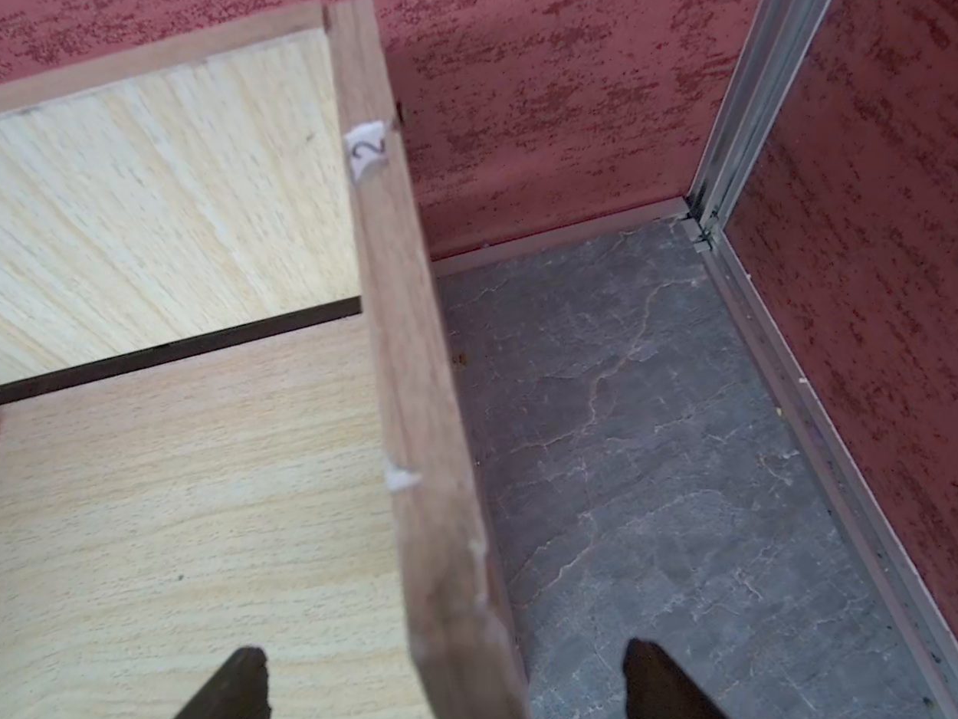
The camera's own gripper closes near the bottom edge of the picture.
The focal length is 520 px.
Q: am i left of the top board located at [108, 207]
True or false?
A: False
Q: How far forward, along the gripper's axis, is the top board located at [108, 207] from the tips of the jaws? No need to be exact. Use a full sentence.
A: Along the gripper's pointing direction, the top board located at [108, 207] lies ahead of the fingertips by 8 cm.
